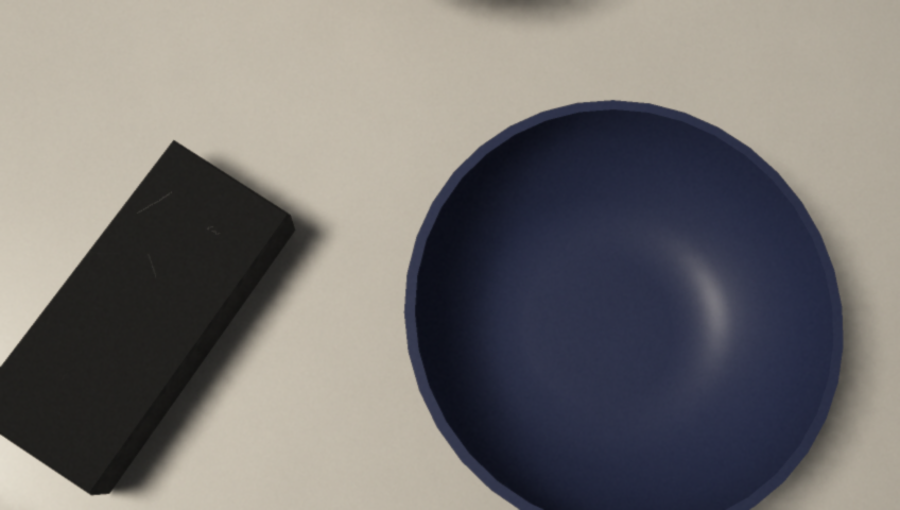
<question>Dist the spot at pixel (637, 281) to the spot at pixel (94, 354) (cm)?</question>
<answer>16.8 cm</answer>
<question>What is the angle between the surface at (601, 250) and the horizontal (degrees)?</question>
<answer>1°</answer>
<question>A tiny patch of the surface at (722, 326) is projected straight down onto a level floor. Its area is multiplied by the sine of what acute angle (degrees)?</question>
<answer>58°</answer>
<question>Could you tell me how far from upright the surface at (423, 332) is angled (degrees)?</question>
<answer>19°</answer>
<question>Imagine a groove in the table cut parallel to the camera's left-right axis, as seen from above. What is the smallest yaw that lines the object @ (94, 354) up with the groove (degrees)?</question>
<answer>58°</answer>
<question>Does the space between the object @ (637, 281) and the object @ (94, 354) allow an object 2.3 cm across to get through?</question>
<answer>yes</answer>
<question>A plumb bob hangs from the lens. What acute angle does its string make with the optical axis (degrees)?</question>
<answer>14°</answer>
